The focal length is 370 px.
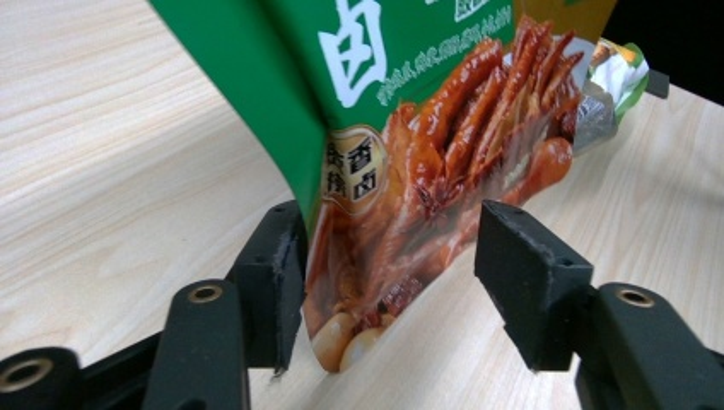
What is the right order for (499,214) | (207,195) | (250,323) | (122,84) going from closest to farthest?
(250,323), (499,214), (207,195), (122,84)

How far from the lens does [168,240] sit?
0.563 feet

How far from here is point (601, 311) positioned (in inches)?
2.57

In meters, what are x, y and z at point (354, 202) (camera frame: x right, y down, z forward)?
(-0.002, -0.001, 0.098)

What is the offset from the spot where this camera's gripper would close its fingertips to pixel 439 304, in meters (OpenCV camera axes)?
(0.026, 0.039, 0.058)

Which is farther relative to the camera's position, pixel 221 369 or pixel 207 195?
pixel 207 195

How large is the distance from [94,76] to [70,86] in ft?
0.050

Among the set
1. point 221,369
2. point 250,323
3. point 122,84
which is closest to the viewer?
point 221,369

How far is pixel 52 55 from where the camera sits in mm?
241

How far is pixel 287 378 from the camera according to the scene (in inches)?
5.64

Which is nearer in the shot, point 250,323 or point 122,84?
point 250,323

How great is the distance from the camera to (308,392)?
14.1 centimetres

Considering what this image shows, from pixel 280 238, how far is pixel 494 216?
0.176 feet

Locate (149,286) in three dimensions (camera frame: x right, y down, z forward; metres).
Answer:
(-0.091, 0.034, 0.157)

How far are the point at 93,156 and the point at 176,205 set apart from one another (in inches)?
2.30

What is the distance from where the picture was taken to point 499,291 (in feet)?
0.306

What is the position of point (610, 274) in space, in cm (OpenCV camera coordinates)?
(13.3, 3.7, 19.7)

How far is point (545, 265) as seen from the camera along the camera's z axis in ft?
0.242

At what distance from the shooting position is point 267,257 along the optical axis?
72 millimetres

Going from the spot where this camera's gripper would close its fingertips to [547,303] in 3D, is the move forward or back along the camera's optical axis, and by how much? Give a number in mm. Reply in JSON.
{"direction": "back", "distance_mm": 39}

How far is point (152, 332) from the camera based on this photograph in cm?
14.6

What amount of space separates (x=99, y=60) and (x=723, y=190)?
0.434m

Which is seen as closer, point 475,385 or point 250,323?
point 250,323

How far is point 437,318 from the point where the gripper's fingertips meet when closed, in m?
0.074

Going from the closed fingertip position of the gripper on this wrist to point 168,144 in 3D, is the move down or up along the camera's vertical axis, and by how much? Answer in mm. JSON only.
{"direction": "up", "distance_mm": 42}

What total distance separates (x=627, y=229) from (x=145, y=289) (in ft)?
0.848

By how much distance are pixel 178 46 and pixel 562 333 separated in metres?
0.295
